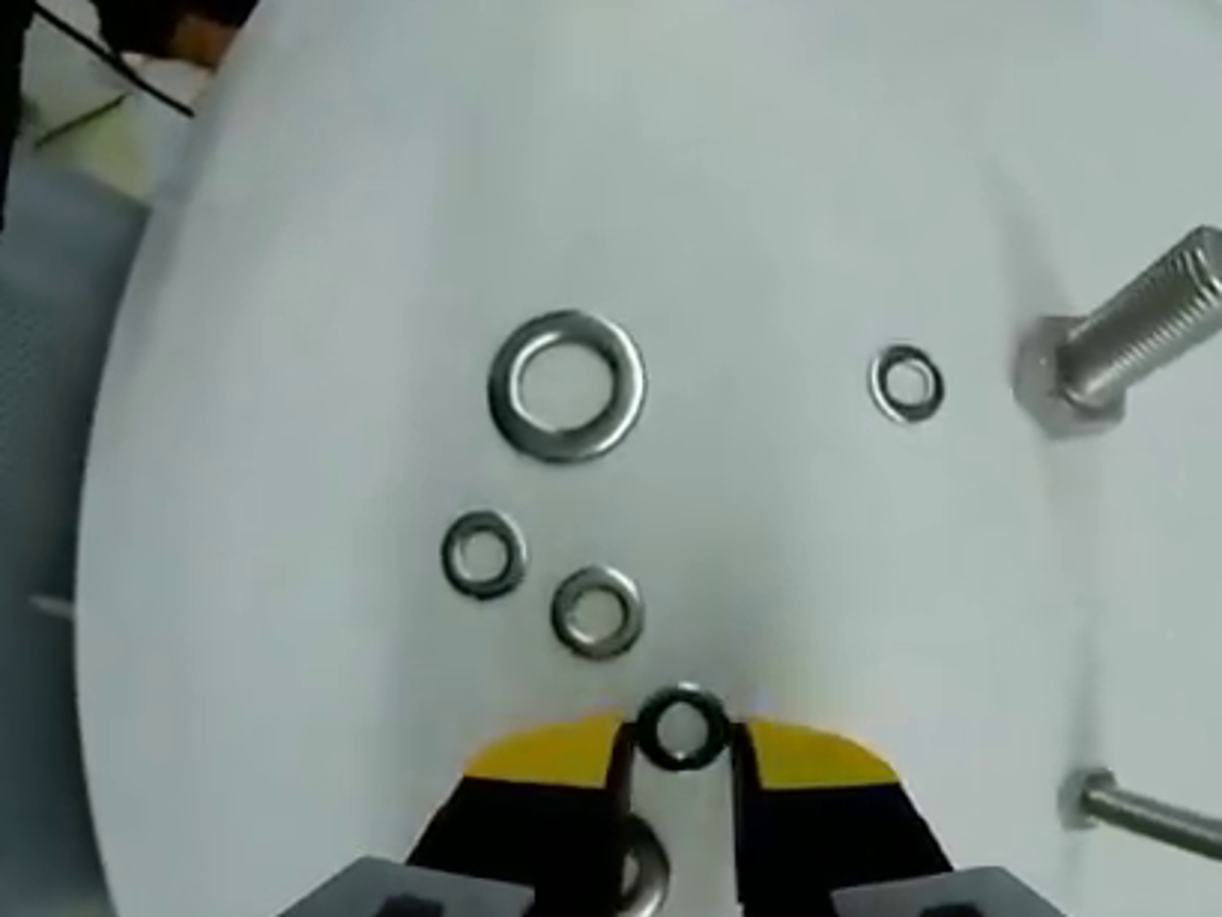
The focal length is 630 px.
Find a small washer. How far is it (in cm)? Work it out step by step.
Position in the image: (482, 524)
Edge pixels: (484, 512), (484, 598)
Span in pixels = 598 - 512 = 86 px
Actual span ≈ 1.9 cm
Distance = focal length * actual span / span in pixels = 630 * 1.9 / 86 = 13.9 cm
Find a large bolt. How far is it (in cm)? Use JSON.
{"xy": [1080, 362], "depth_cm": 12.1}
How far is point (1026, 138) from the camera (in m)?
0.164
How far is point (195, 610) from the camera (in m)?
0.130
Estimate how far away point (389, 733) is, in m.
0.123
